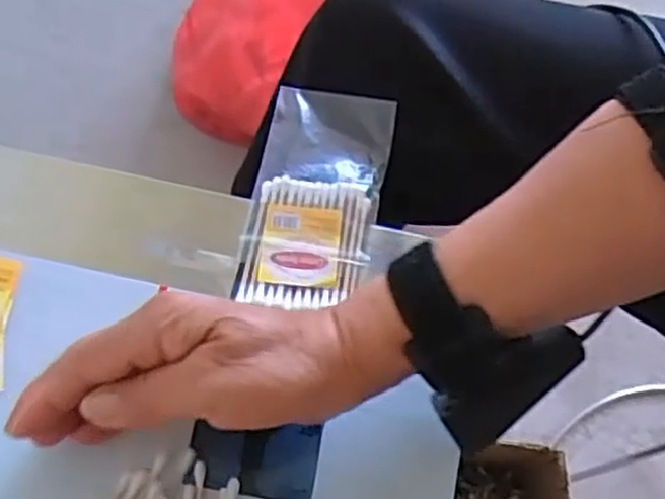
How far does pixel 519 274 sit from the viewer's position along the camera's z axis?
294 mm

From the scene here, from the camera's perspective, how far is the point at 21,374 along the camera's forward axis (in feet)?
1.22

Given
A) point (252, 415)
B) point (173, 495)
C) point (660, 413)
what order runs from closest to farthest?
point (252, 415) < point (173, 495) < point (660, 413)

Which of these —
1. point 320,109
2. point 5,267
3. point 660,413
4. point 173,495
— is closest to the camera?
point 173,495

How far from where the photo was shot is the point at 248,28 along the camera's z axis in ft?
2.73

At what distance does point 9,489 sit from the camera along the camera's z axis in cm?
35.7

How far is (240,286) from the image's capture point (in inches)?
15.65

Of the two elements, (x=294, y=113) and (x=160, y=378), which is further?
(x=294, y=113)

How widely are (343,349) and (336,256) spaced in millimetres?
99

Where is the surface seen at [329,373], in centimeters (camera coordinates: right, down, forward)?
(-0.1, 4.9, 30.8)

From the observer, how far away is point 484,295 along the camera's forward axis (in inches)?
11.78

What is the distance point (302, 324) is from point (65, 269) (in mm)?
148

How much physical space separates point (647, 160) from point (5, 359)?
0.30 meters

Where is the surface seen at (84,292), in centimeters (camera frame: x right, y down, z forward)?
(-12.2, 2.1, 39.1)

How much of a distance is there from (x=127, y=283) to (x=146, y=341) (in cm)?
8.7

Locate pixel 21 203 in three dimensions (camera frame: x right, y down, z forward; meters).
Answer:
(-0.161, -0.024, 0.412)

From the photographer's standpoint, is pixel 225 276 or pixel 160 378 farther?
pixel 225 276

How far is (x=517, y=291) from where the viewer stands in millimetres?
296

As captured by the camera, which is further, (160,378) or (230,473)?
(230,473)

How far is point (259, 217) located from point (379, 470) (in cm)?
14.0

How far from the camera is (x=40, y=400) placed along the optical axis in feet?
1.06

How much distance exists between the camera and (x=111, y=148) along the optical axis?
958 millimetres

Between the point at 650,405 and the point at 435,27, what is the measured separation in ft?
1.91
